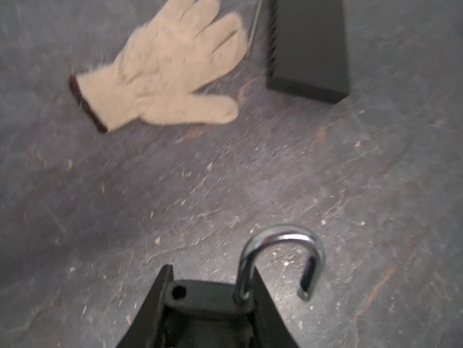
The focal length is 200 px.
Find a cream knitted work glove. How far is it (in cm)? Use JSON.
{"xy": [181, 51], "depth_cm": 23.9}
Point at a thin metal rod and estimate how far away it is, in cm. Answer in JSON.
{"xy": [252, 34], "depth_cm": 26.6}
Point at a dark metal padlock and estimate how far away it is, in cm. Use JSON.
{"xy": [193, 314], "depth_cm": 6.8}
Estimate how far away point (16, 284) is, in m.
0.170
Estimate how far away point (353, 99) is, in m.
0.277
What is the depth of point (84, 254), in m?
0.183
